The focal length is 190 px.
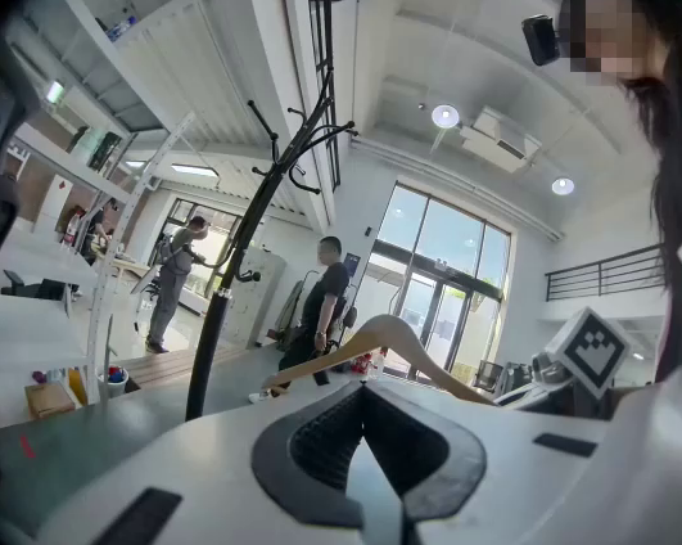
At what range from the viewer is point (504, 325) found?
3497 millimetres

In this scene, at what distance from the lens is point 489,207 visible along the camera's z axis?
13.394 ft

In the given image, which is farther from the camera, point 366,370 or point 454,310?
point 454,310

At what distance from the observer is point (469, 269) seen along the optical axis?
13.346 feet

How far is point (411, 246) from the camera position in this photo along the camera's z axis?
4180mm

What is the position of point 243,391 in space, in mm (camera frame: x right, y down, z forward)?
(-948, 1108, 1572)

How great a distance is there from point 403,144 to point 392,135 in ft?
1.279

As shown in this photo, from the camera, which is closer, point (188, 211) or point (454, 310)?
point (454, 310)

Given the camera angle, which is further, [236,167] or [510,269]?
[510,269]

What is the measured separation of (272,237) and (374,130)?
3550 mm

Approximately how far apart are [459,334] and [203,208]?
283.88 inches

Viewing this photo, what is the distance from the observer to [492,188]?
3774mm

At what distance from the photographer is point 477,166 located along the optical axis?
3906mm

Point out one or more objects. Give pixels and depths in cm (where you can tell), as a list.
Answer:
- hanger (383, 336)
- coat rack (218, 327): 47.5 cm

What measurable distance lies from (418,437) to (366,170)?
501.8 cm

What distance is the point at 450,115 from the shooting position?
279.6cm

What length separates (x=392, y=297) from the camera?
394.6 centimetres

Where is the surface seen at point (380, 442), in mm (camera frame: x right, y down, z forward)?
(19, 88, 78)
